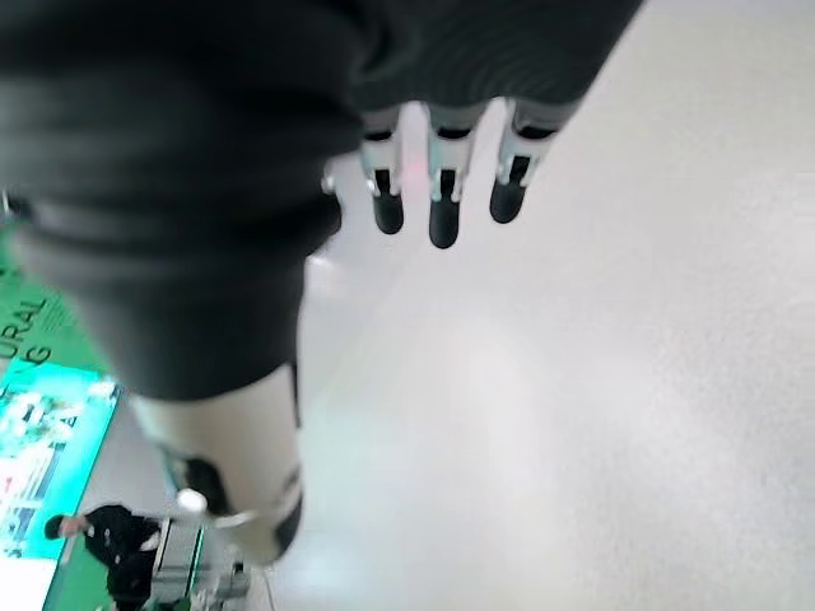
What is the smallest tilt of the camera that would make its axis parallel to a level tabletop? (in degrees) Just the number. 26
